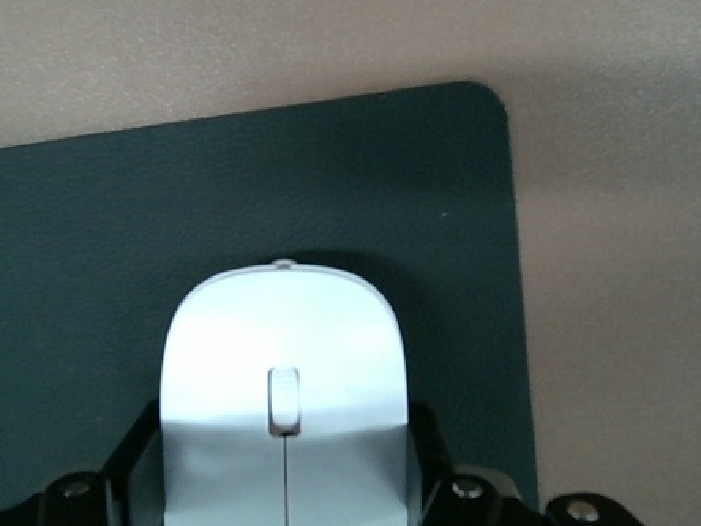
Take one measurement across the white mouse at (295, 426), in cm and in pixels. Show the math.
Real size: about 5.6 cm
Endpoints: (163, 428), (406, 426)
Apparent size = sqrt((406 - 163)^2 + (428 - 426)^2) = 243 px
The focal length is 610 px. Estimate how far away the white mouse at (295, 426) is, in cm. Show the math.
Depth = focal length * real size / apparent size = 610 * 5.6 / 243 = 14.1 cm
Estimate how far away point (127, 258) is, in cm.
16.4
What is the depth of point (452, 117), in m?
0.153
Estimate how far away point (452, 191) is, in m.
0.157
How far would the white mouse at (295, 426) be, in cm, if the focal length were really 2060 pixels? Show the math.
Depth = focal length * real size / apparent size = 2060 * 5.6 / 243 = 47.5 cm
